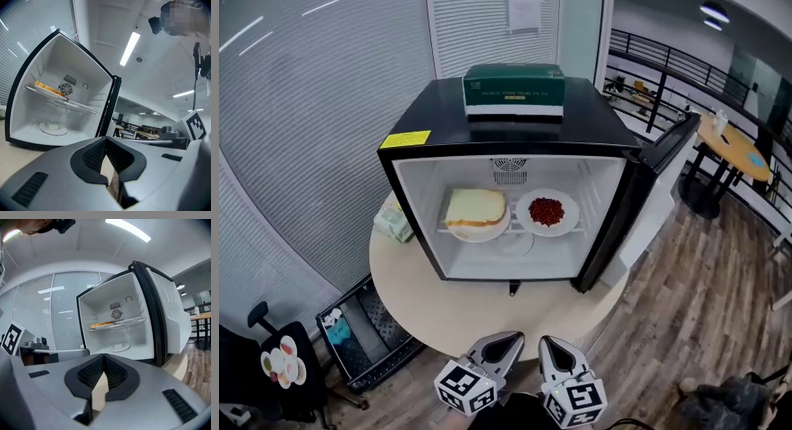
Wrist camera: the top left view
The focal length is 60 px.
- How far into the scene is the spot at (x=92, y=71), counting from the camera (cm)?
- 33.9 centimetres
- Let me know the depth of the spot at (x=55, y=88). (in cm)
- 31.8 centimetres
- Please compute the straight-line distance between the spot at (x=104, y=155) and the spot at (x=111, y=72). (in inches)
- 131.5 inches
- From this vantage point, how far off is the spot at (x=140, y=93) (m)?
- 3.033 metres
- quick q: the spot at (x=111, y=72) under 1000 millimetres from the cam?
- Nope
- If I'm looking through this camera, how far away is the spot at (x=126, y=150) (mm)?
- 63 millimetres
